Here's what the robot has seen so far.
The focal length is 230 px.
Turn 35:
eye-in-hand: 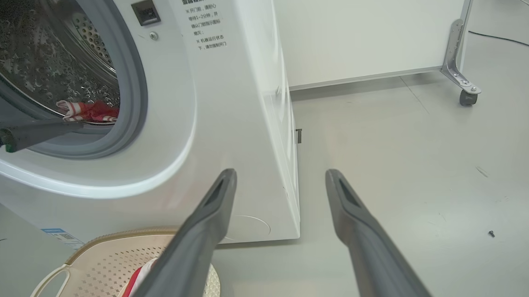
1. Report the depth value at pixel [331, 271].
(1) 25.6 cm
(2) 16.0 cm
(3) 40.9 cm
3
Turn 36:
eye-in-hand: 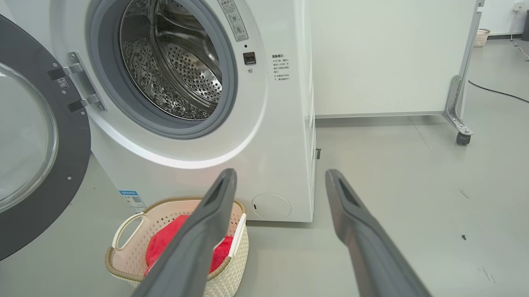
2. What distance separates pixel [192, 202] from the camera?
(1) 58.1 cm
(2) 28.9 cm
1
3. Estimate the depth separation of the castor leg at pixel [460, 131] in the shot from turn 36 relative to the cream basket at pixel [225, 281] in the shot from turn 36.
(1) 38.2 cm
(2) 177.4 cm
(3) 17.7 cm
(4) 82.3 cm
1
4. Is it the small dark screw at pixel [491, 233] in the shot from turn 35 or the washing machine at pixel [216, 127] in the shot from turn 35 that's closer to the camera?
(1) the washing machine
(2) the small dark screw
1
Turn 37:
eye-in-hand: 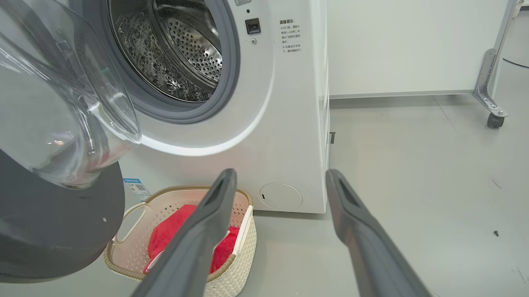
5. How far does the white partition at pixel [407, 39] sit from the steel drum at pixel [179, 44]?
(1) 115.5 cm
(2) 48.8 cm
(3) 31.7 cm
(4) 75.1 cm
4
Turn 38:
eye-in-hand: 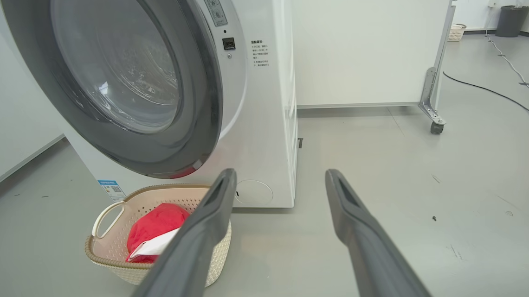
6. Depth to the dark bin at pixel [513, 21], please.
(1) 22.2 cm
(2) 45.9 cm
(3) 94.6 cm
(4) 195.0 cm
4
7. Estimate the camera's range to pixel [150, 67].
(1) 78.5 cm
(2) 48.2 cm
2
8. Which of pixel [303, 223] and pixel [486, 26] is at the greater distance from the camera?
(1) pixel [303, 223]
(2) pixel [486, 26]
2
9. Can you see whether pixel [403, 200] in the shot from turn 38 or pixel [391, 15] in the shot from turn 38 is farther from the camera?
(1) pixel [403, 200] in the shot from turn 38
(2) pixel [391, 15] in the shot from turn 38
2
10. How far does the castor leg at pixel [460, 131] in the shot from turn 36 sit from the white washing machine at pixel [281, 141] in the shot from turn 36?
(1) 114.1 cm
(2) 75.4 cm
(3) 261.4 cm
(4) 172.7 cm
2
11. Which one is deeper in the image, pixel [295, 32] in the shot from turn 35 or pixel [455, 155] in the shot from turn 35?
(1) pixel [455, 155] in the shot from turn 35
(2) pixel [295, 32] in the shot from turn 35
2
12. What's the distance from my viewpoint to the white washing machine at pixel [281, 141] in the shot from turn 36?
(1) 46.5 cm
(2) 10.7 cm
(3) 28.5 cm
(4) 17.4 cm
1
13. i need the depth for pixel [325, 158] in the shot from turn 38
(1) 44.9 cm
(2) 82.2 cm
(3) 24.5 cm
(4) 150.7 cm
2
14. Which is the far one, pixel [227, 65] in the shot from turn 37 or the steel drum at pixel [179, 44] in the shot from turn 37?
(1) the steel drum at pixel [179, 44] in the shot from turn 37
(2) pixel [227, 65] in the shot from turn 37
1
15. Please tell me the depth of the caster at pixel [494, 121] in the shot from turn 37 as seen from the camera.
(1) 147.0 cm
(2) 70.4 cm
2
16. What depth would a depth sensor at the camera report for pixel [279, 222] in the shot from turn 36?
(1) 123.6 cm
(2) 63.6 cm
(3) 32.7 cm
2
